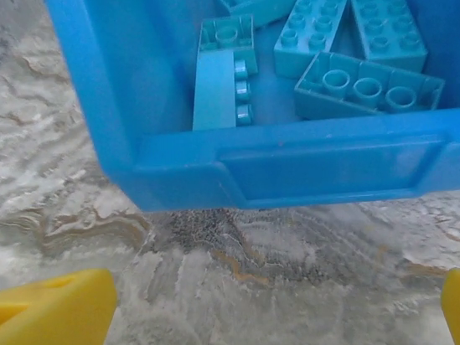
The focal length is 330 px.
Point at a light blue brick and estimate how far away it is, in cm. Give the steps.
Pixel: (312, 30)
Endpoints: (287, 20), (335, 44)
Span in the image = √((335 − 287)² + (44 − 20)²) = 54 px
True span ≈ 3.2 cm
Depth = focal length × true span ÷ span in the image = 330 × 3.2 ÷ 54 = 19.6 cm
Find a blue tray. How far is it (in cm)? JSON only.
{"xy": [127, 19], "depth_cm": 11.1}
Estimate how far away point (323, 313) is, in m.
0.128
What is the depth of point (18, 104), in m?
0.217
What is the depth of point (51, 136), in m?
0.197
